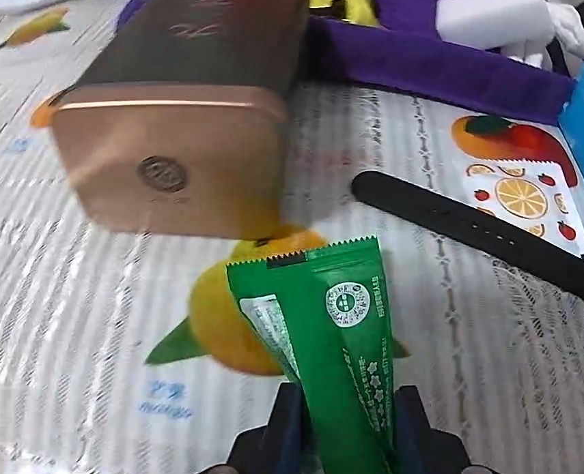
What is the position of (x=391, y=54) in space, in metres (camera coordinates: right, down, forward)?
(0.052, -0.104, 0.215)

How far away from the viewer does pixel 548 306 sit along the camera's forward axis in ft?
0.50

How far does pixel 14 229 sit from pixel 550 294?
241 mm

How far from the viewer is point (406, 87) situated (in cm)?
22.8

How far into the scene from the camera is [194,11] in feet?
0.51

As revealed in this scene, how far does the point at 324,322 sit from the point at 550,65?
0.28 meters

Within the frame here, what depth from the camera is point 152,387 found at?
0.408 ft

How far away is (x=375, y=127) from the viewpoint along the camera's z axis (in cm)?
21.2

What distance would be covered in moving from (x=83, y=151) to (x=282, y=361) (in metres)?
0.10

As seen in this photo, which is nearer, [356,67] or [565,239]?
[565,239]

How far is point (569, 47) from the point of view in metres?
0.22

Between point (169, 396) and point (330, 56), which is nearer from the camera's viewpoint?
point (169, 396)

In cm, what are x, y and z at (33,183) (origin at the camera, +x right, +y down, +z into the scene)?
(-12.9, -3.0, 17.9)

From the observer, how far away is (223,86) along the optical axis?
0.394 ft

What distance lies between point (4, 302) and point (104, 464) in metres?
0.08

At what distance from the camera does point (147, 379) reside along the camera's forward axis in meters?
0.13

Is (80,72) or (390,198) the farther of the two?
(80,72)
